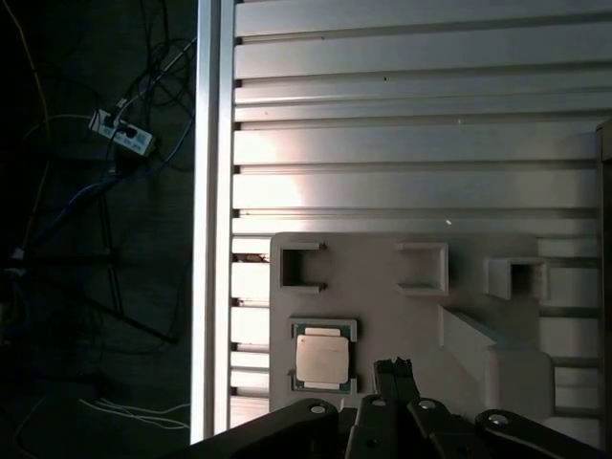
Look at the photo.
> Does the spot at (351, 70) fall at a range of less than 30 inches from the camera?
yes
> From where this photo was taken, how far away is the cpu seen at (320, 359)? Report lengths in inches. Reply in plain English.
12.1 inches, roughly.
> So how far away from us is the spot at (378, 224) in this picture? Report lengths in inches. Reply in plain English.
The camera is 12.7 inches from the spot at (378, 224).
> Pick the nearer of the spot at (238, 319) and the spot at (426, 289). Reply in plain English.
Should be the spot at (426, 289).
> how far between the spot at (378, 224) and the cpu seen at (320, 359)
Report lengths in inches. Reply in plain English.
About 4.8 inches, straight-line.
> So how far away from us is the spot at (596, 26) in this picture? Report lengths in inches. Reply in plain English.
I'd estimate 11.7 inches.
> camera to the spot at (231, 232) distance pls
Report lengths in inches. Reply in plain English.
Roughly 13.5 inches from the viewpoint.
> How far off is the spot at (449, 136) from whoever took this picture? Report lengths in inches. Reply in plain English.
Somewhere near 12.4 inches.
